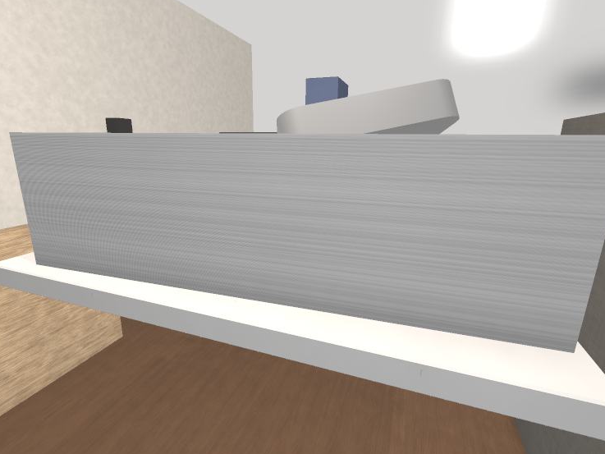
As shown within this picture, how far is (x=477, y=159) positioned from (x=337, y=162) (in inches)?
4.27

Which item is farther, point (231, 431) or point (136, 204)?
point (231, 431)

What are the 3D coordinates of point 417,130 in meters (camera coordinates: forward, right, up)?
(0.396, 0.144, 0.120)

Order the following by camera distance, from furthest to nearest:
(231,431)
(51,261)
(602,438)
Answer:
(231,431) → (51,261) → (602,438)

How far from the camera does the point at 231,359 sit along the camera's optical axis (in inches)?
58.48

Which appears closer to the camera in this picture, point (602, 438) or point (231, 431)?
point (602, 438)

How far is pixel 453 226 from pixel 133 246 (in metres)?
0.34

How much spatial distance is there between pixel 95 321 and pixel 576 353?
1.74 metres

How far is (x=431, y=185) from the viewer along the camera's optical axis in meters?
0.26

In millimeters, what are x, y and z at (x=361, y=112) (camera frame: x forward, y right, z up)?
(358, 67, 130)

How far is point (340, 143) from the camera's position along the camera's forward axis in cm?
27.0

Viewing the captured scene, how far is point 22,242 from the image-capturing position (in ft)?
3.79

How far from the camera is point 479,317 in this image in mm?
273

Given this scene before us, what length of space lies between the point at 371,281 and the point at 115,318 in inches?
66.19

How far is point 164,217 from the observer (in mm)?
341

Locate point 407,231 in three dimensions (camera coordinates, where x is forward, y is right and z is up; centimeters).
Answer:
(27.3, 9.0, -0.3)

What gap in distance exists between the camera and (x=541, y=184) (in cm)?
23.7

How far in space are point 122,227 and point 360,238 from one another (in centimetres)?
27.0

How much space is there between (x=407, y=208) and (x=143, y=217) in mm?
278

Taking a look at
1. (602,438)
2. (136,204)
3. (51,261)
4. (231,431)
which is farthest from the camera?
(231,431)

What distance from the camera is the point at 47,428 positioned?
3.629 feet

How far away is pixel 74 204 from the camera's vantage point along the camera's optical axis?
14.67 inches
